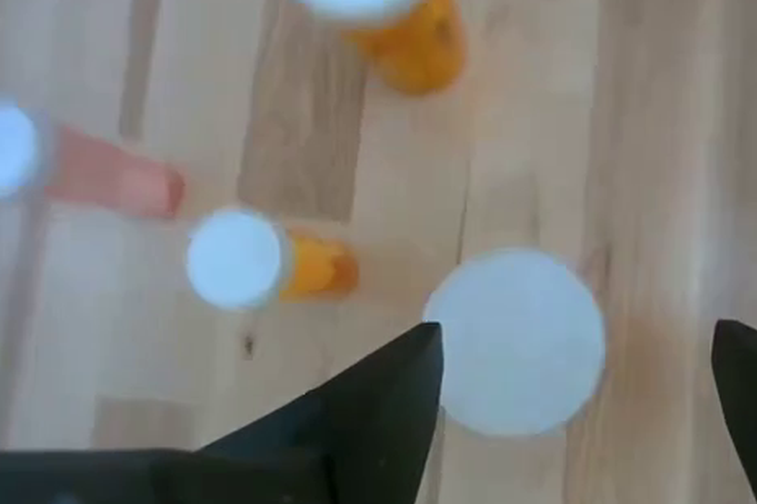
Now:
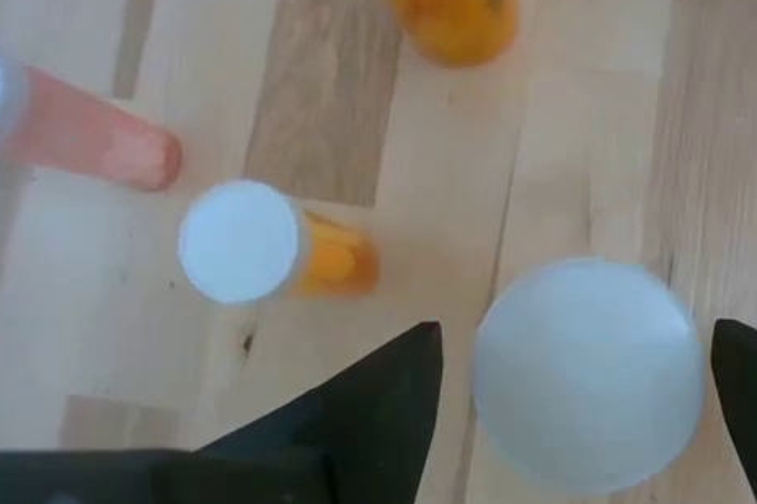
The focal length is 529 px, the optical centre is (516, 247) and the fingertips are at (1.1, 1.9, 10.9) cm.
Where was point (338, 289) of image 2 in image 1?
[322, 295]
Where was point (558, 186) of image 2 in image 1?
[509, 194]
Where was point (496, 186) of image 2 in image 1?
[455, 199]
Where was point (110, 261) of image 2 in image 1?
[127, 281]
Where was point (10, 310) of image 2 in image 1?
[44, 328]
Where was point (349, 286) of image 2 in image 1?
[332, 291]
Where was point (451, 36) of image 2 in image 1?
[409, 72]
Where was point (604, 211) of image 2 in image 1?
[550, 212]
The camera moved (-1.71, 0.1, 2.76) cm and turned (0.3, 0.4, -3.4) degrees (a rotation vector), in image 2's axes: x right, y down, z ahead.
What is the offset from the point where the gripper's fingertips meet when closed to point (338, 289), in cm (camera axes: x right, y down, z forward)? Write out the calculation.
Same point in image 1: (322, 295)
Lens distortion: small
Without the rotation = (322, 295) rotated by (-0.3, -0.4, 3.4) degrees = (315, 286)
Parallax in x = 315 - 338 = -23 px
Pixels from centre = 315 - 516 = -201 px
Depth = (focal length · move right - pixels from centre · move ahead) / parallax = (529 · (-1.71) - (-201) · 2.76) / (-23) = (-904.59 - (-554.76)) / (-23) = -349.83 / (-23) = 15.2 cm
Right of the camera = (x - centre x) · depth / focal length = (338 - 516) · 15.2 / 529 = -5.1 cm
Down from the camera = (y - centre y) · depth / focal length = (289 - 247) · 15.2 / 529 = 1.2 cm
Offset = (right, down, depth) - fingertips = (-5.1, 1.2, 15.2) - (1.1, 1.9, 10.9) = (-6.2, -0.7, 4.3) cm
Between the fingers? no
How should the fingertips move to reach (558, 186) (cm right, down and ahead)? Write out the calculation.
Same point in image 1: (509, 194)
Lens distortion: small
Without the rotation = (509, 194) rotated by (-0.3, -0.4, 3.4) degrees = (508, 196)
Parallax in x = 508 - 558 = -50 px
Pixels from centre = 508 - 516 = -8 px
Depth = (focal length · move right - pixels from centre · move ahead) / parallax = (529 · (-1.71) - (-8) · 2.76) / (-50) = (-904.59 - (-22.08)) / (-50) = -882.51 / (-50) = 17.7 cm
Right of the camera = (x - centre x) · depth / focal length = (558 - 516) · 17.7 / 529 = 1.4 cm
Down from the camera = (y - centre y) · depth / focal length = (186 - 247) · 17.7 / 529 = -2.0 cm
Offset = (right, down, depth) - fingertips = (1.4, -2.0, 17.7) - (1.1, 1.9, 10.9) = (0.3, -3.9, 6.8) cm
Between the fingers? no
